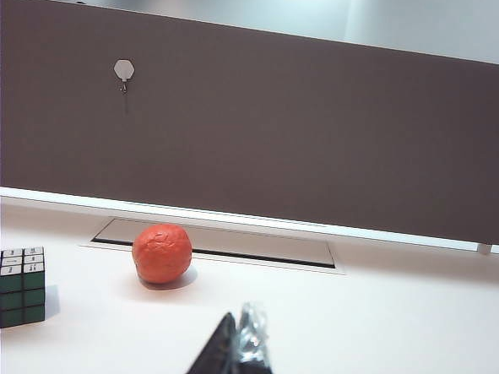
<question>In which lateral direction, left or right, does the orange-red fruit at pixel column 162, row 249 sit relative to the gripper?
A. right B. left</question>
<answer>B. left</answer>
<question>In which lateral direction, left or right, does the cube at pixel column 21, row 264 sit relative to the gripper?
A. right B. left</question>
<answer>B. left</answer>
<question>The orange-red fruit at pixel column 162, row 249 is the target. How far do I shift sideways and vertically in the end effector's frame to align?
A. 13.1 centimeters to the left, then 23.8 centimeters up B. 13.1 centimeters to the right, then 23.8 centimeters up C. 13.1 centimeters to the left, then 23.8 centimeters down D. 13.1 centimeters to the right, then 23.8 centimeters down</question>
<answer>C. 13.1 centimeters to the left, then 23.8 centimeters down</answer>
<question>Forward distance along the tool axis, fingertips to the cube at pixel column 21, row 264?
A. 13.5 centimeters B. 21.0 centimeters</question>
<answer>B. 21.0 centimeters</answer>
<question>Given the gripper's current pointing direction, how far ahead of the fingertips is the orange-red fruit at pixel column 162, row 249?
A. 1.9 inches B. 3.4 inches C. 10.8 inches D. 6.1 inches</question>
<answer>C. 10.8 inches</answer>
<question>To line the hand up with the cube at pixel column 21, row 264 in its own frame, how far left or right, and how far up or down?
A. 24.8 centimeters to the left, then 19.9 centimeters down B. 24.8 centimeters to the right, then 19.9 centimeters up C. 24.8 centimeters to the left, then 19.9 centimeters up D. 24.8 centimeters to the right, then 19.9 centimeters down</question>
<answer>A. 24.8 centimeters to the left, then 19.9 centimeters down</answer>
